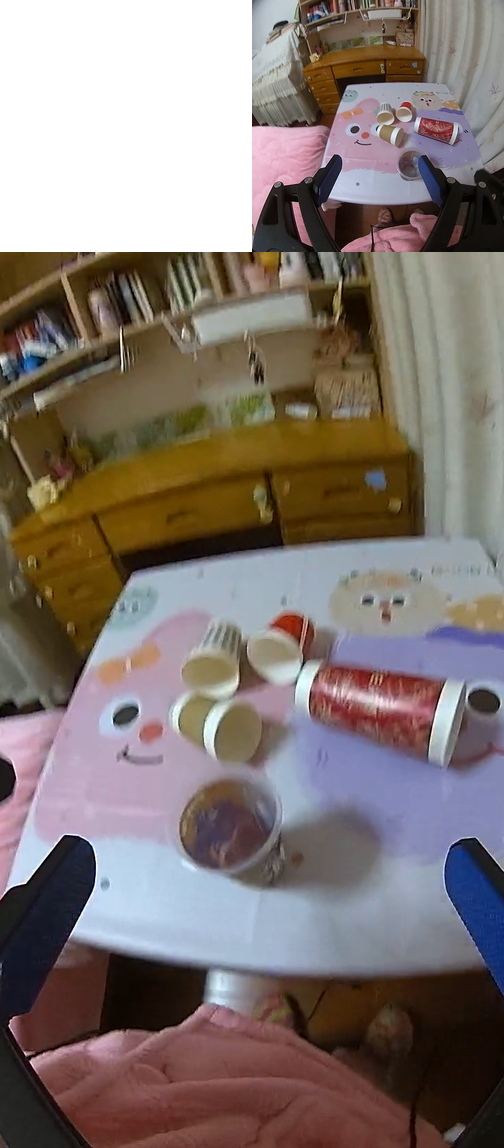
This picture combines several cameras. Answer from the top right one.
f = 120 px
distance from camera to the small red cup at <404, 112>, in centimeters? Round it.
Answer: Somewhere near 52 centimeters.
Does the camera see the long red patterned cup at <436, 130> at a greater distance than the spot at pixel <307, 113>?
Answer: No.
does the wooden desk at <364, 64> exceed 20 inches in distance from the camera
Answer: Yes.
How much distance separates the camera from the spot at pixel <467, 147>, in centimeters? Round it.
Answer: Its depth is about 43 centimeters.
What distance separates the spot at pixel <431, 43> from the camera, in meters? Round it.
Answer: I'd estimate 0.78 meters.
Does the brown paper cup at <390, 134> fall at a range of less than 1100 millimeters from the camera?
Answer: Yes.
